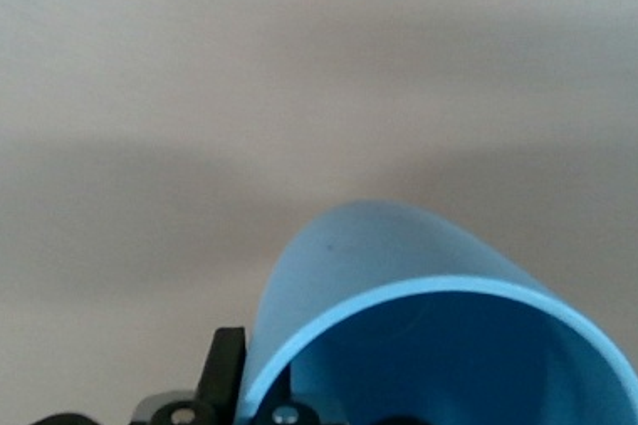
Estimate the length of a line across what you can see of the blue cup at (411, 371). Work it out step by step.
Real size ≈ 7.4 cm
Opposite edges: (243, 372), (631, 370)
Size in the image = √((631 - 243)² + (372 - 370)²) = 388 px
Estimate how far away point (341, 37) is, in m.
0.282
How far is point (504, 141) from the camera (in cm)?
29.2
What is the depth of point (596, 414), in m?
0.140
